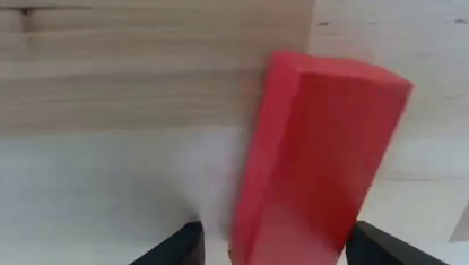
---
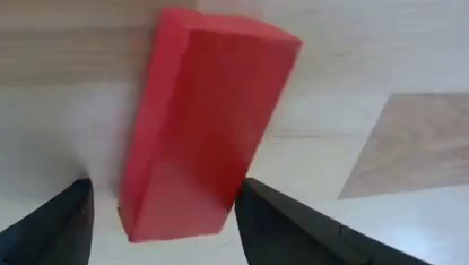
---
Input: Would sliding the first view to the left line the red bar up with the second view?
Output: yes
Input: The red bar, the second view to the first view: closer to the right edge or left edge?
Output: right edge
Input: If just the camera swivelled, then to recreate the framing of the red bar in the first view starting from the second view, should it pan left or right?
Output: left
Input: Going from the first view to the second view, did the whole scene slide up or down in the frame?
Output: up
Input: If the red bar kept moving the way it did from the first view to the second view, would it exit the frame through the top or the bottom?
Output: the top
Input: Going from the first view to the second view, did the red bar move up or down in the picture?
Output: up
